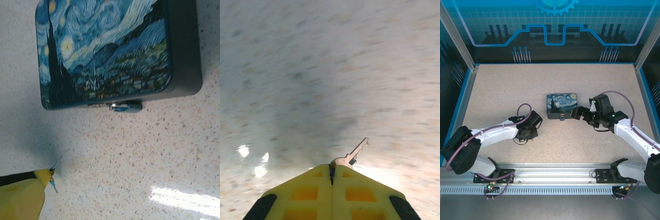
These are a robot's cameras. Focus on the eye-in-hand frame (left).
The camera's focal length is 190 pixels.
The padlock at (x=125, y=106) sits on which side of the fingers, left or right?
left

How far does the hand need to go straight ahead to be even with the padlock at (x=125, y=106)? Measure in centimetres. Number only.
12.6

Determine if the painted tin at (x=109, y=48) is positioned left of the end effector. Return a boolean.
True

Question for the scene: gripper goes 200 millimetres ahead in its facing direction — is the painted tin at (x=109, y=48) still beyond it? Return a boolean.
False

